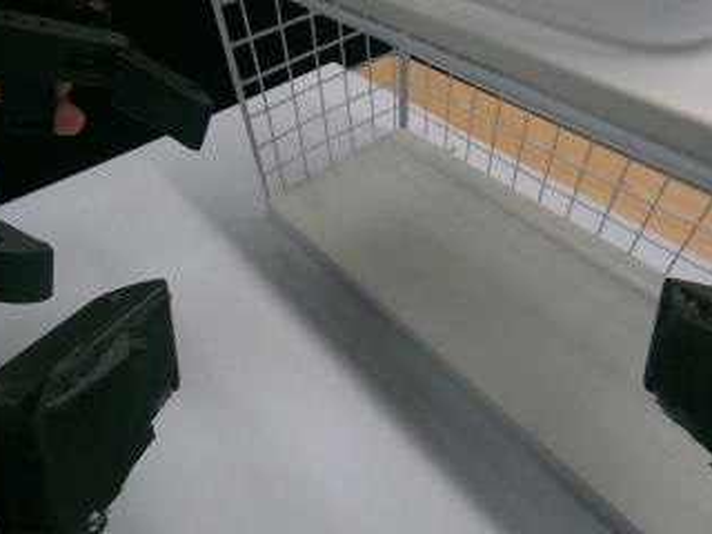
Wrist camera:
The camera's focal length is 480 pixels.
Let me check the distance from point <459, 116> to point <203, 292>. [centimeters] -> 31.2 centimeters
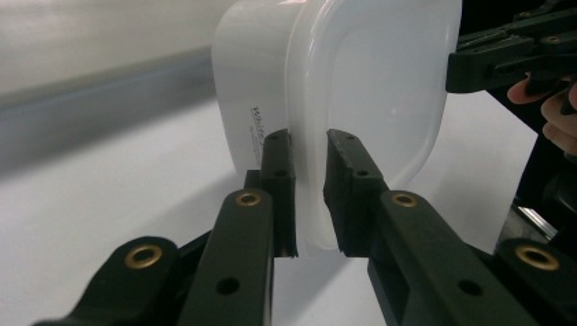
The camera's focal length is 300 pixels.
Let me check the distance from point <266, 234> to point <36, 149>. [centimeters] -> 17.7 centimeters
